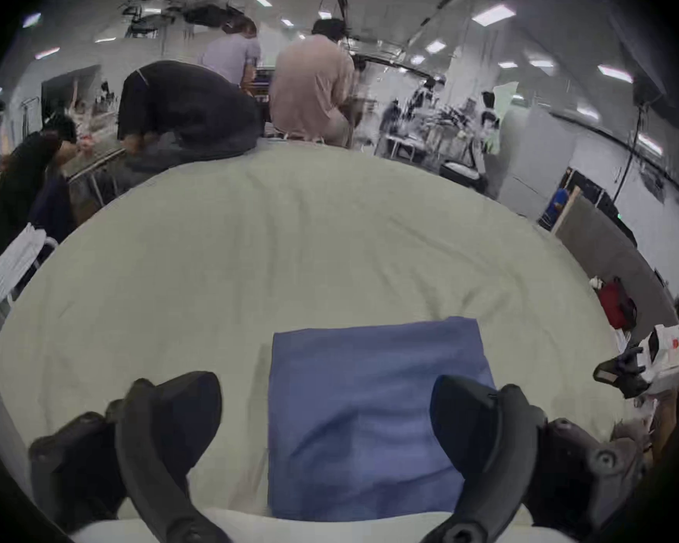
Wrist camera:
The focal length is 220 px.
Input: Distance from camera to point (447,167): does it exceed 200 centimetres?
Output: Yes
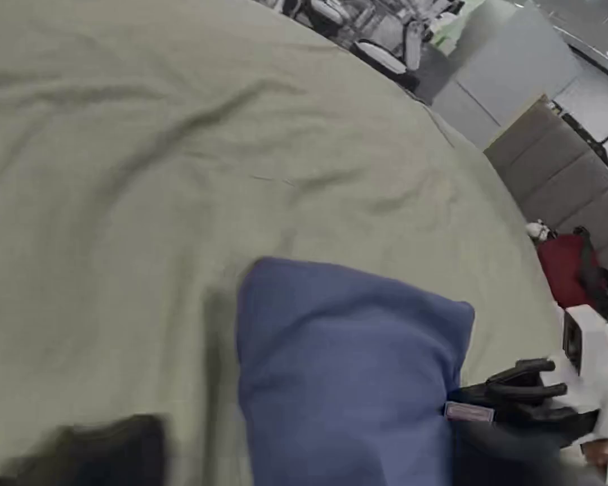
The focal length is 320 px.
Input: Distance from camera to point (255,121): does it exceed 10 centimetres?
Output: Yes
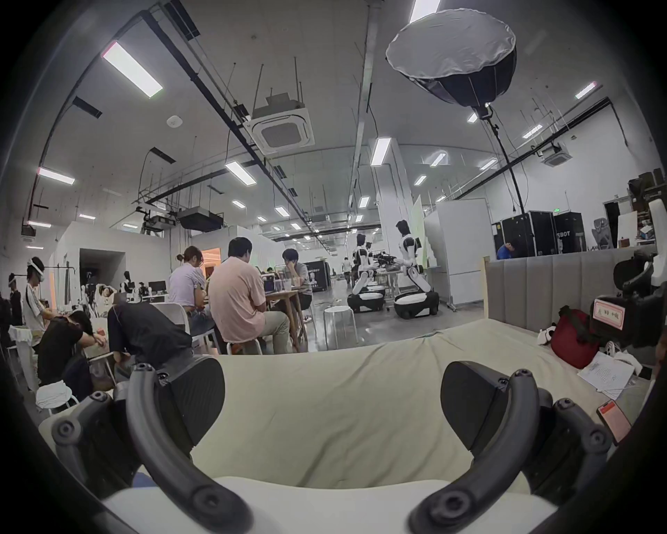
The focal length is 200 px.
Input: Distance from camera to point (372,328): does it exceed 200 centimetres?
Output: Yes
